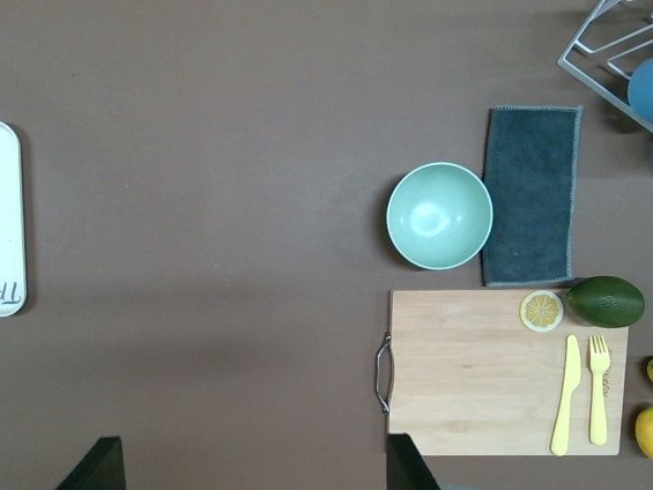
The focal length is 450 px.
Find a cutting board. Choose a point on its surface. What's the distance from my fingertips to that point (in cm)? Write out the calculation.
Where the fingertips would meet: at (256, 442), depth ≈ 16.4 cm
Cutting board: at (476, 378), depth ≈ 61.7 cm
Ahead = object depth − fingertip depth = 61.7 − 16.4 = 45.3 cm
Right of the fingertips ≈ 27.5 cm
Down from the fingertips ≈ 7.8 cm
Straight-line distance = √(ahead² + right² + down²) = √(45.3² + 27.5² + 7.8²) = 53.6 cm
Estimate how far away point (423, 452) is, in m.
0.628
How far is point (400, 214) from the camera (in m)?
0.584
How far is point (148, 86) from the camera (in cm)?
58.5
